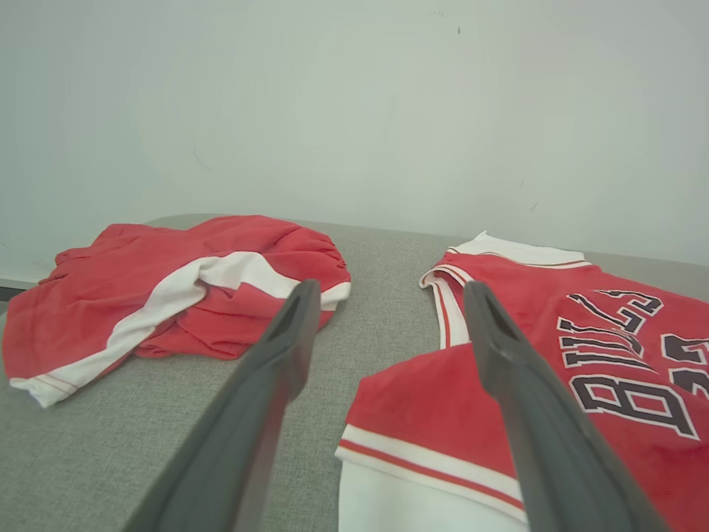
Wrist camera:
Looking through the camera, the point at (555, 346) is about 23.7 cm away.
Comparing the point at (620, 191) and the point at (120, 325), the more distant object is the point at (620, 191).
The 3D distance between the point at (258, 120) and the point at (555, 346) comes to 54.2 cm.
The estimated depth of the point at (674, 26) from the camera is 46.6 cm.
From the point at (674, 26) to the point at (640, 205) it is 26.6 cm.
Depth-wise, of the point at (258, 120) and the point at (159, 326), the nearer is the point at (159, 326).
The point at (640, 205) is at a depth of 57.8 cm.
